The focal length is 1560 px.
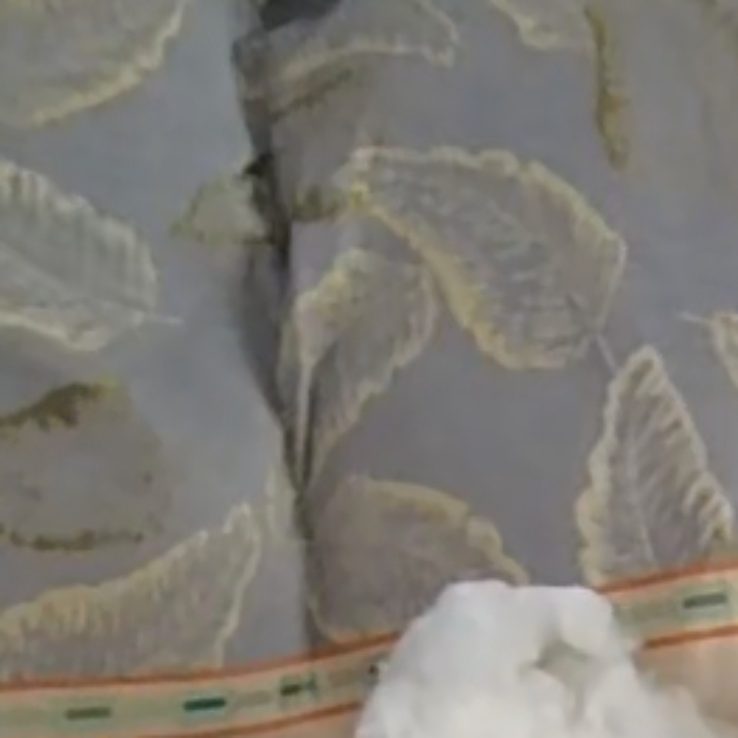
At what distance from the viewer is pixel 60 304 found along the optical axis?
88.1cm

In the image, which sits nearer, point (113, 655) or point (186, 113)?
point (113, 655)

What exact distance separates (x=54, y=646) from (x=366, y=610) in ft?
0.554

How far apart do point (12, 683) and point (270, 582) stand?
149mm

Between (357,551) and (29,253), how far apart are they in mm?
240

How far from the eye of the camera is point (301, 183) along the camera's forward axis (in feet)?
2.998

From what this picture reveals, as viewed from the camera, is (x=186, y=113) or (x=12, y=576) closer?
(x=12, y=576)

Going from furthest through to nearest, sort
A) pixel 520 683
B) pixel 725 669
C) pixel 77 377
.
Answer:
pixel 77 377, pixel 725 669, pixel 520 683

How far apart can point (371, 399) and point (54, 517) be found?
0.184 meters

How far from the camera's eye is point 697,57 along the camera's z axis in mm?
897

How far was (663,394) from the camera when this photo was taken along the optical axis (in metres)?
0.830

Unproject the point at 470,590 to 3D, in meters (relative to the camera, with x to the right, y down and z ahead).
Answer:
(0.043, 0.095, 0.663)

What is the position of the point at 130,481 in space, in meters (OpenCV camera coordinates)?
(-0.130, 0.062, 0.867)

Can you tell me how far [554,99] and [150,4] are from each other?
0.247 meters

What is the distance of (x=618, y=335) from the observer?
0.852m

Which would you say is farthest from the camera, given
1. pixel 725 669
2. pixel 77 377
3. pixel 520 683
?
pixel 77 377

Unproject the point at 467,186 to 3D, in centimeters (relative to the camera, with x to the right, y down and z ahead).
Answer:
(5.6, -10.1, 89.3)

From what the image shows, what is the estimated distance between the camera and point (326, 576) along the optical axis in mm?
886

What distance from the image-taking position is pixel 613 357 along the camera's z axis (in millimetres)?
848

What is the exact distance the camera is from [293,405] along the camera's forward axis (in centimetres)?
90.0

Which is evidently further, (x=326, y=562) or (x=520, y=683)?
(x=326, y=562)

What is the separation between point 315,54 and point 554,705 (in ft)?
1.457

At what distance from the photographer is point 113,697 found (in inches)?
32.49
